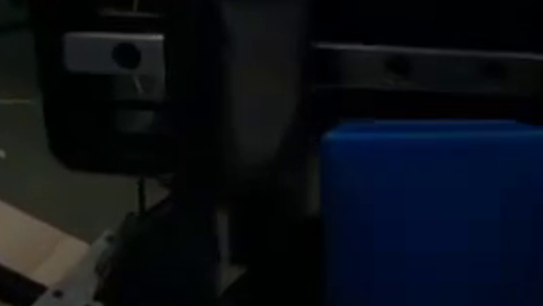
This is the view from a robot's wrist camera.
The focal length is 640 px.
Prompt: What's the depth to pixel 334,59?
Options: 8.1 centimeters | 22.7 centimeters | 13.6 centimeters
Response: 13.6 centimeters

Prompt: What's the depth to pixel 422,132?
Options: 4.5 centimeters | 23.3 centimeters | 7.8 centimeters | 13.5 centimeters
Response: 7.8 centimeters

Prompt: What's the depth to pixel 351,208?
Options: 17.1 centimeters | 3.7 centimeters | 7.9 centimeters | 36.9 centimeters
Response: 7.9 centimeters

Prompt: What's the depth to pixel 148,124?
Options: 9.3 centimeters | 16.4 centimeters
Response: 16.4 centimeters

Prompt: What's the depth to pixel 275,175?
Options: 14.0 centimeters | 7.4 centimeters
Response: 7.4 centimeters

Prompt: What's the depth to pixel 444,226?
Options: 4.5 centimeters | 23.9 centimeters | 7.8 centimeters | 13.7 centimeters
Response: 7.8 centimeters

